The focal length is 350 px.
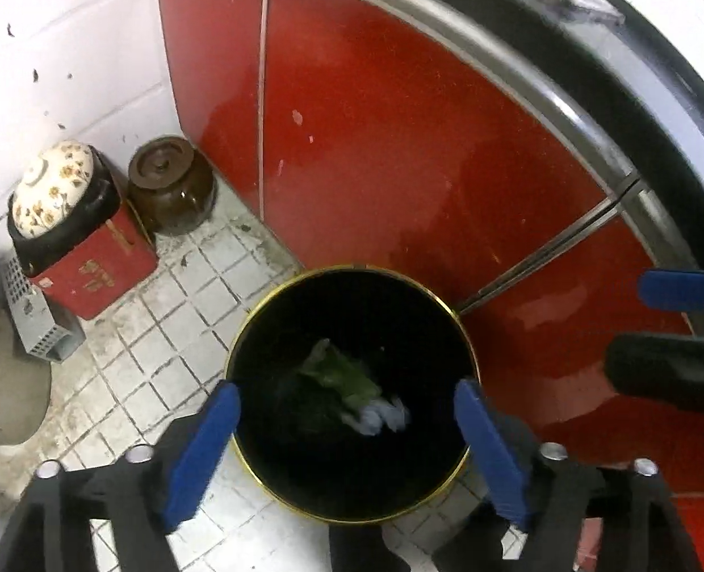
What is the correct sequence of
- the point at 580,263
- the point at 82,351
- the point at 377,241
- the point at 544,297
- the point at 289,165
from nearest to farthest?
the point at 580,263, the point at 544,297, the point at 377,241, the point at 289,165, the point at 82,351

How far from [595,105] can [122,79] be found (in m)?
0.832

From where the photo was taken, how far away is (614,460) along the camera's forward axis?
0.994ft

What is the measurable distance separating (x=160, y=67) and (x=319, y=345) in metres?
0.712

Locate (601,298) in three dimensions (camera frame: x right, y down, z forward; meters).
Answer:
(0.201, 0.009, 0.229)

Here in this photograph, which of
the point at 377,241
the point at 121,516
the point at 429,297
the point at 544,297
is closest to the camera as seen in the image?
the point at 121,516

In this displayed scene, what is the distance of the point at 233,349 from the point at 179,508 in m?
0.222

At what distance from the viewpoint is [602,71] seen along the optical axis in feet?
0.368

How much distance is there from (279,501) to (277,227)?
544 millimetres

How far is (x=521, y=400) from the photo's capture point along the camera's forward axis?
404mm

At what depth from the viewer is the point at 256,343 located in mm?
329

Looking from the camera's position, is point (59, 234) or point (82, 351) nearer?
point (59, 234)

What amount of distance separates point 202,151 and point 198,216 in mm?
166

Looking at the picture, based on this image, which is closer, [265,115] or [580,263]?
[580,263]

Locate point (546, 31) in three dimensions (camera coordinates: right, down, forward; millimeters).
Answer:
(99, -129, 120)

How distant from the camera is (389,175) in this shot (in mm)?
348

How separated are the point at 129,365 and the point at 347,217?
62.7 cm

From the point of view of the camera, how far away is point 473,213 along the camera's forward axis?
293 millimetres

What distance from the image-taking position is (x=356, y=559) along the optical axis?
498 mm

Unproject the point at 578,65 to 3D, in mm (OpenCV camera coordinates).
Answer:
(114, -111, 120)

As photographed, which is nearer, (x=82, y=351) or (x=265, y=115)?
(x=265, y=115)

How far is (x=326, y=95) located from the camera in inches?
13.13

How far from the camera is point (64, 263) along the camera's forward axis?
500 millimetres
